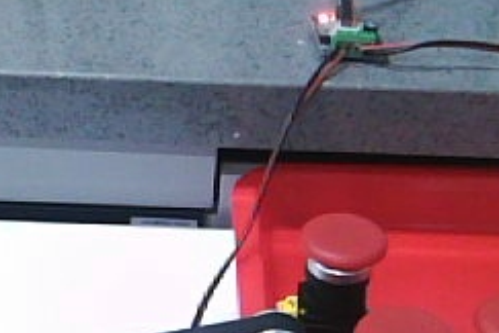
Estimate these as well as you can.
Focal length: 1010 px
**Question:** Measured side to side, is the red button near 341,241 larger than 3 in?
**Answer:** No

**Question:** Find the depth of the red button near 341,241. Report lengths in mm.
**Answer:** 436 mm

